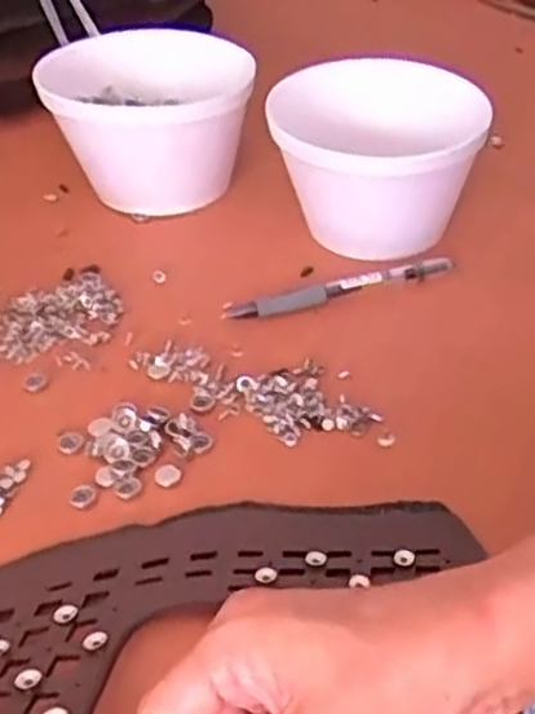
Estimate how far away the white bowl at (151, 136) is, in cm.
55.3
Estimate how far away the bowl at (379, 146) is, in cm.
51.4
